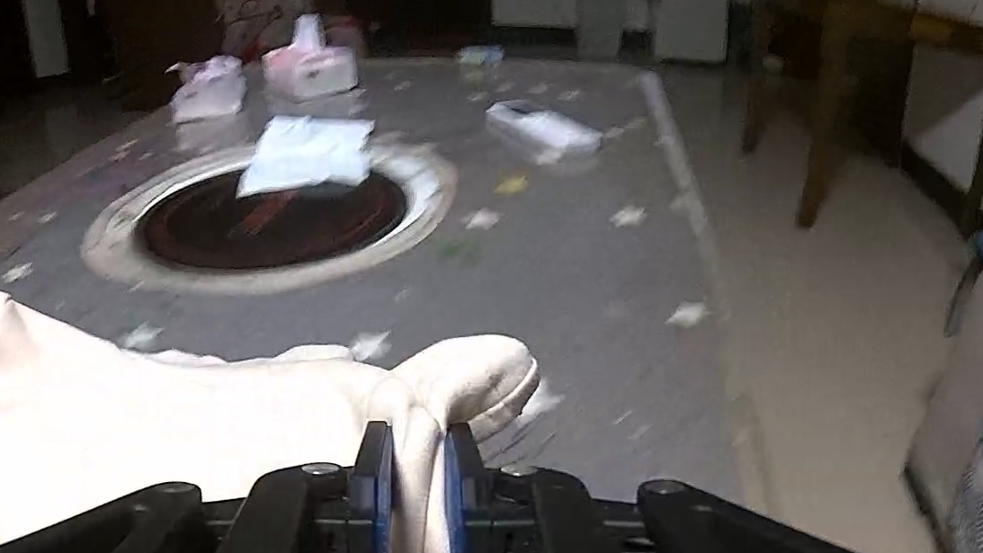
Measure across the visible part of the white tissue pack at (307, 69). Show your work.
Physical span: about 9.3 cm
Endpoints: (281, 94), (332, 47)
Span in pixels = sqrt((332 - 281)^2 + (94 - 47)^2) = 69 px
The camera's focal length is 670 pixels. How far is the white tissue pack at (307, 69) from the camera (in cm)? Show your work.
Distance = focal length * physical span / span in pixels = 670 * 9.3 / 69 = 90.3 cm
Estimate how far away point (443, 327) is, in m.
0.379
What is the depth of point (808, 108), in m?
3.172
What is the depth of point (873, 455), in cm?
107.9
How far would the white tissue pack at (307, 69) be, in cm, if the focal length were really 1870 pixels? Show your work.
Distance = focal length * physical span / span in pixels = 1870 * 9.3 / 69 = 252.0 cm
